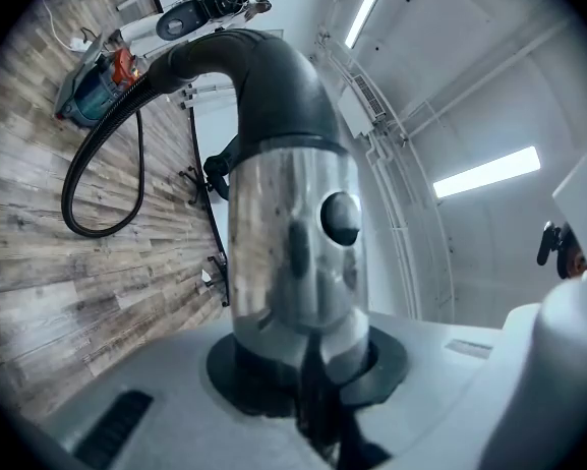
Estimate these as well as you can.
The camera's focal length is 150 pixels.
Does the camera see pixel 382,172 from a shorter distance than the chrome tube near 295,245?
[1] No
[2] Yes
[1] No
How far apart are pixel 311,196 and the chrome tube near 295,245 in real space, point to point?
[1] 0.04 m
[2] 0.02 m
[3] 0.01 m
[2] 0.02 m
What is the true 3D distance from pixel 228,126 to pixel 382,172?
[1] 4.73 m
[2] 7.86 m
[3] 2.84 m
[3] 2.84 m
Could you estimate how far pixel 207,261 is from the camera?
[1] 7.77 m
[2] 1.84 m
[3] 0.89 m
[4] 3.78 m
[2] 1.84 m
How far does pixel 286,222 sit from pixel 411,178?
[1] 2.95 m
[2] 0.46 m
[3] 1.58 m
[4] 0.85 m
[1] 2.95 m
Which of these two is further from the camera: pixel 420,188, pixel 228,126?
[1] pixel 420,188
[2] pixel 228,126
[2] pixel 228,126
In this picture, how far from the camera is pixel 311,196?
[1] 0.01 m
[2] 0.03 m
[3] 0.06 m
[3] 0.06 m
